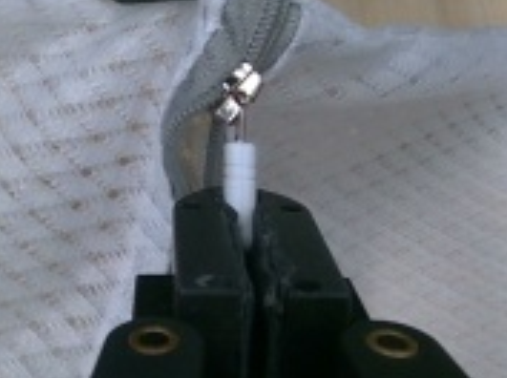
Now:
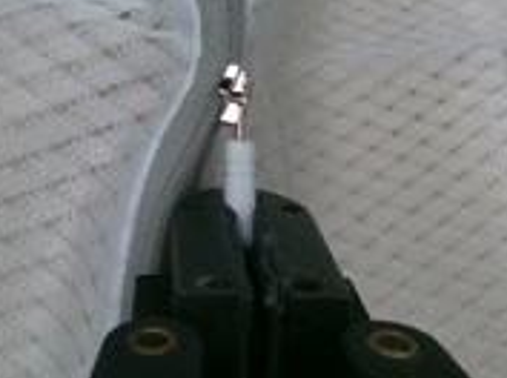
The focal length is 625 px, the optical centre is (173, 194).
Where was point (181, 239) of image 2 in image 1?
on the gripper
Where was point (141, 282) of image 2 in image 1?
on the gripper
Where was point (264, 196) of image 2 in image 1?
on the gripper
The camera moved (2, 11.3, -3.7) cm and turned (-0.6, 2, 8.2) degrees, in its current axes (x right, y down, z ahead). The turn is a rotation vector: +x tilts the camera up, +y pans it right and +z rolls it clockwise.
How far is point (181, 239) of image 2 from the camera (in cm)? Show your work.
Match in image 1: it moves with the camera, so can't triangulate
Depth by eye ≈ 8.8 cm
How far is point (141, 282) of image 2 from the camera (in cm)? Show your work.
Match in image 1: it moves with the camera, so can't triangulate
Depth by eye ≈ 8.8 cm
